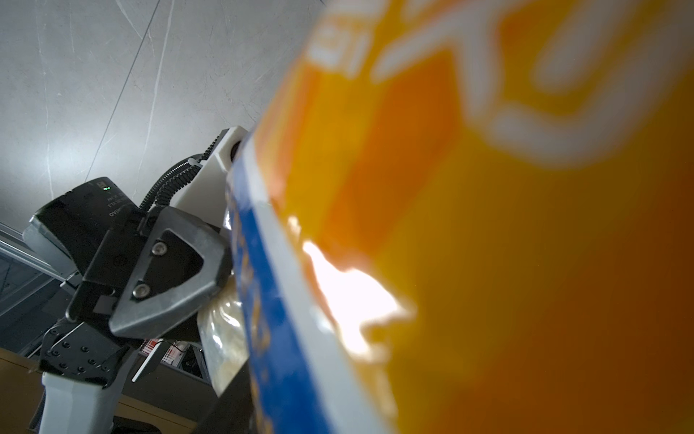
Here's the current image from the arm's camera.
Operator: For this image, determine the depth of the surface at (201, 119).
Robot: 17.4 inches
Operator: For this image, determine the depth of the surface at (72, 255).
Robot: 6.3 inches
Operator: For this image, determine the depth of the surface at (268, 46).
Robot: 15.7 inches
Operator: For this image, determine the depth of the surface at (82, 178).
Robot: 18.8 inches
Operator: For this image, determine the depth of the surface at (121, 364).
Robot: 7.4 inches
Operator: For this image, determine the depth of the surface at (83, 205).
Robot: 7.0 inches
